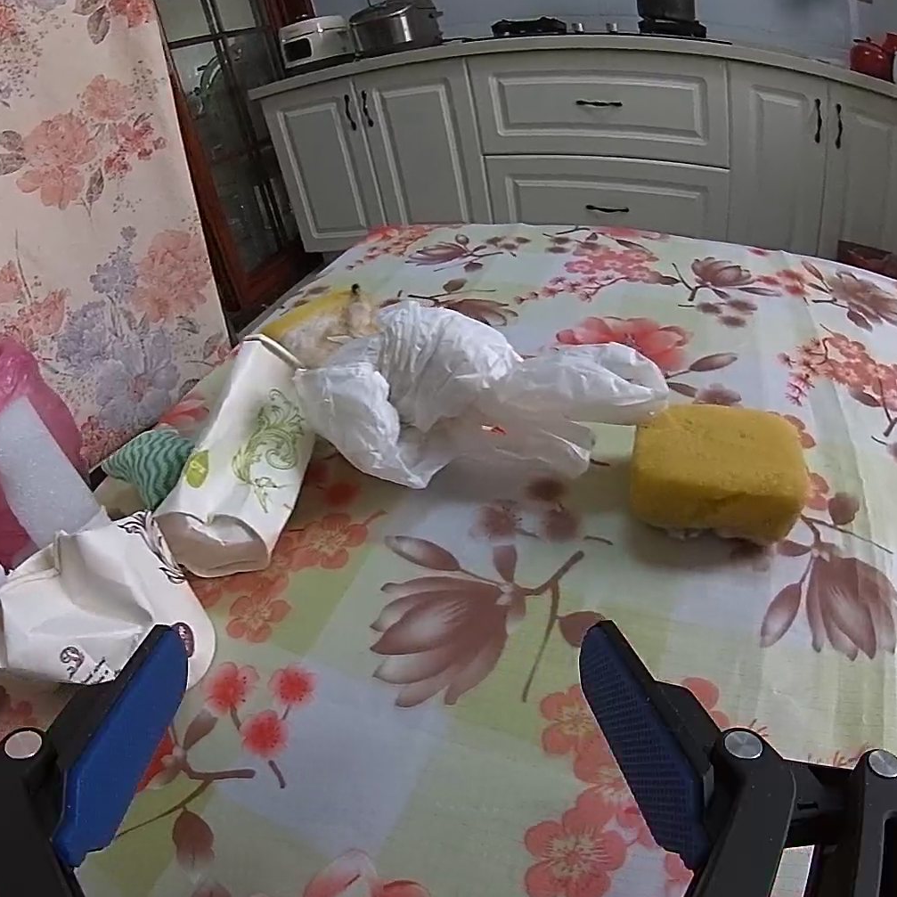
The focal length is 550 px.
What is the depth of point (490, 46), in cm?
113.5
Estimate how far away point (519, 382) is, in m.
0.193
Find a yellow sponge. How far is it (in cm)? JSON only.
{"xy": [709, 468], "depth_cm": 16.2}
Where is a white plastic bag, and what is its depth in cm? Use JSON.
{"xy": [417, 395], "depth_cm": 21.0}
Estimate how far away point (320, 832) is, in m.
0.140
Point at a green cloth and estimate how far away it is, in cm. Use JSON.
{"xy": [150, 464], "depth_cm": 23.2}
